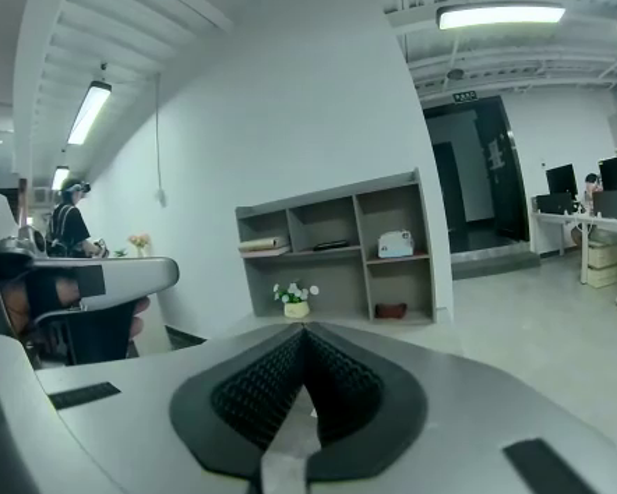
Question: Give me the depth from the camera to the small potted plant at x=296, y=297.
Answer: Approximately 95.6 centimetres.

